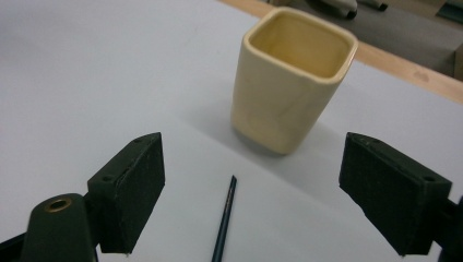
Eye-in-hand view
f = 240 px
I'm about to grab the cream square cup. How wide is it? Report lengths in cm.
In reality, the cream square cup is 7.7 cm wide.
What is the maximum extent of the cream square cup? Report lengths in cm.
A ruler laid along the cream square cup would read about 12.8 cm.
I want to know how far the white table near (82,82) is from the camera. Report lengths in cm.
The white table has a depth from the camera of 28.5 cm.
